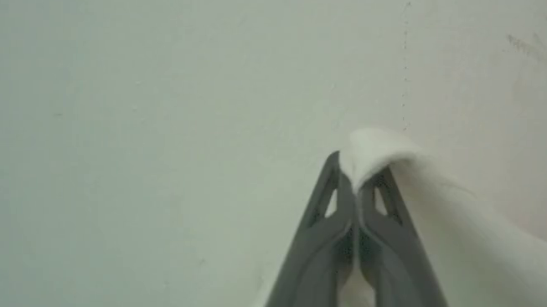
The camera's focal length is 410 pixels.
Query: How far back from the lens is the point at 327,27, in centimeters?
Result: Around 15.8 cm.
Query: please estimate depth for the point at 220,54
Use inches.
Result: I'd estimate 6.4 in.
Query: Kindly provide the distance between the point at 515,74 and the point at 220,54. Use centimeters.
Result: Roughly 12.0 cm in a straight line.
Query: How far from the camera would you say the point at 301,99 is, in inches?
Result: About 6.4 in from the camera.
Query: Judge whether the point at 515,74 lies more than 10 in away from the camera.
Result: No
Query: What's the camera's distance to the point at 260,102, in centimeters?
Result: Around 16.3 cm.
